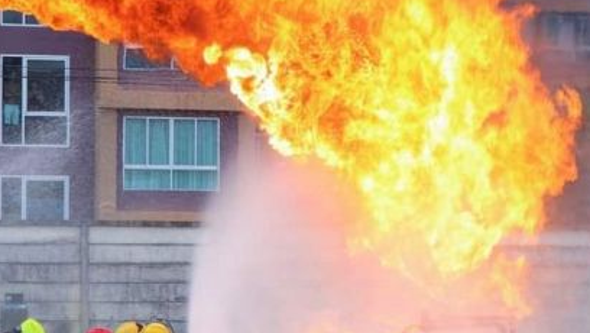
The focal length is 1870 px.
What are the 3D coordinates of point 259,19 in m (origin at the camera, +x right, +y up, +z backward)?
(-0.48, 1.99, -25.36)

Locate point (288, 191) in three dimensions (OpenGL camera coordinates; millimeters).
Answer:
(-122, -473, -34985)

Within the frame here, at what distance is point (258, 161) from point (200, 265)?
26.2 meters

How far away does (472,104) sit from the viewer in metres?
26.2

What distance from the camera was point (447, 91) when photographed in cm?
2597

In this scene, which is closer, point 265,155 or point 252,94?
point 252,94

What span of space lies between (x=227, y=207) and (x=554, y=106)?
727cm

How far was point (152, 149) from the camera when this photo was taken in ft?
189

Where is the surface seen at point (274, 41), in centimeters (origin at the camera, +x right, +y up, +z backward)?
(-28, 170, -2540)

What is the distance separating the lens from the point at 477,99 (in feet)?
86.2

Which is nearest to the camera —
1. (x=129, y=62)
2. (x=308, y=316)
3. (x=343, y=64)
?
(x=343, y=64)

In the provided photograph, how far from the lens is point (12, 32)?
57.1 metres

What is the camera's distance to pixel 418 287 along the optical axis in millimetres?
27313

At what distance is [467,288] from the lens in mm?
28119

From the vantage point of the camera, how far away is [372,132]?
25.7m

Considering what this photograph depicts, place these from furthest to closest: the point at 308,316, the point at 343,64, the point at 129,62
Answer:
the point at 129,62 → the point at 308,316 → the point at 343,64

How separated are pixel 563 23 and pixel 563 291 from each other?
19.0 m

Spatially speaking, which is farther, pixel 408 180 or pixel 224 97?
pixel 224 97

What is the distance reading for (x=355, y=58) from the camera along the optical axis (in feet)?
83.8

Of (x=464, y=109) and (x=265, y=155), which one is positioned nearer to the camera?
(x=464, y=109)

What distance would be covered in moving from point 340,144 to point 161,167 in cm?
3189

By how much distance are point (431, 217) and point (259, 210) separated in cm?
754

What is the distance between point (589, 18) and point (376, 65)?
5.01 meters
